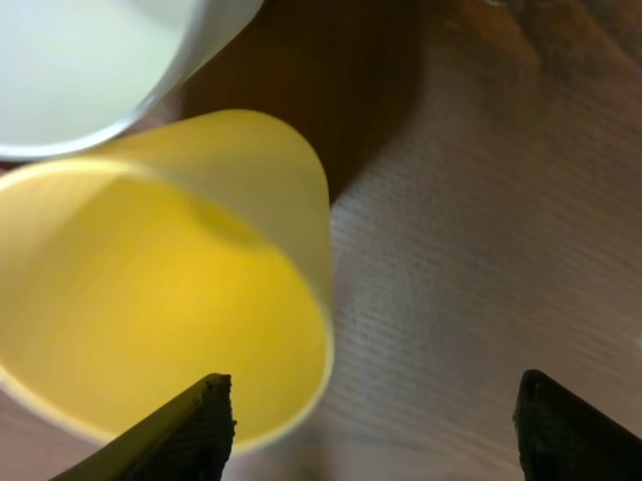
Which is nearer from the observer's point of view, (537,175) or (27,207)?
(27,207)

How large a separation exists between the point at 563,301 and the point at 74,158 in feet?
0.584

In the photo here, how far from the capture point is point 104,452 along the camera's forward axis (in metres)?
0.065

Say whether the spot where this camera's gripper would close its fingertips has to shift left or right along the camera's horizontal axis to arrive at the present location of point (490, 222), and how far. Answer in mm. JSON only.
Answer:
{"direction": "right", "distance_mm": 56}

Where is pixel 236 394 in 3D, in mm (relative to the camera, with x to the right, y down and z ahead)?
(-22, 41, 119)

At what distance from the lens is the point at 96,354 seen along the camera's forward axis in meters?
0.119

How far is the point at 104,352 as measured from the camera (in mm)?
120

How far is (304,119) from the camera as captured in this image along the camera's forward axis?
0.153m

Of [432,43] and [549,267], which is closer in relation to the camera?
[432,43]

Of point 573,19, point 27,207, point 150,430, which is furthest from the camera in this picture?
point 573,19

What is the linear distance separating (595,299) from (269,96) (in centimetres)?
15.4

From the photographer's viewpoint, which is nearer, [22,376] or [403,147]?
[22,376]

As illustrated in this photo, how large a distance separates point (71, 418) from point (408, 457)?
182 millimetres

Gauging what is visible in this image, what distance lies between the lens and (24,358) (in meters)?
0.104

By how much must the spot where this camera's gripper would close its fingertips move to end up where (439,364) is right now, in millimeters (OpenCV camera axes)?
(47, 24, 104)

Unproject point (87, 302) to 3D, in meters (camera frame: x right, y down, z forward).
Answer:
(-0.061, 0.016, 0.121)

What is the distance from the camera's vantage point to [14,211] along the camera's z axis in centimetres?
9.2

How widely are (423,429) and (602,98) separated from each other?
17.4 centimetres

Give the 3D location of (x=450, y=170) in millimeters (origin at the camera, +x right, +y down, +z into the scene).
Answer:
(47, -26, 154)

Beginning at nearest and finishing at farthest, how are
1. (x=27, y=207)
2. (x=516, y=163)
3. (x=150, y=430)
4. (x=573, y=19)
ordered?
(x=150, y=430)
(x=27, y=207)
(x=573, y=19)
(x=516, y=163)

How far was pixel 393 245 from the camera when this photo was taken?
17.1cm

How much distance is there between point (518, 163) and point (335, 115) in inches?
2.65

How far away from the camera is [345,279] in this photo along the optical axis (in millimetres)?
182

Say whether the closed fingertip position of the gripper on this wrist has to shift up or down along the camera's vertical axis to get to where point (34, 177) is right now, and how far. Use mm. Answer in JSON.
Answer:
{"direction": "up", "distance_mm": 45}

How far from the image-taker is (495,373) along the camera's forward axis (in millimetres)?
197

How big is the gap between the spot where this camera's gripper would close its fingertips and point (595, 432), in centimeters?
4.8

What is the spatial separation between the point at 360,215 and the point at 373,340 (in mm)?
62
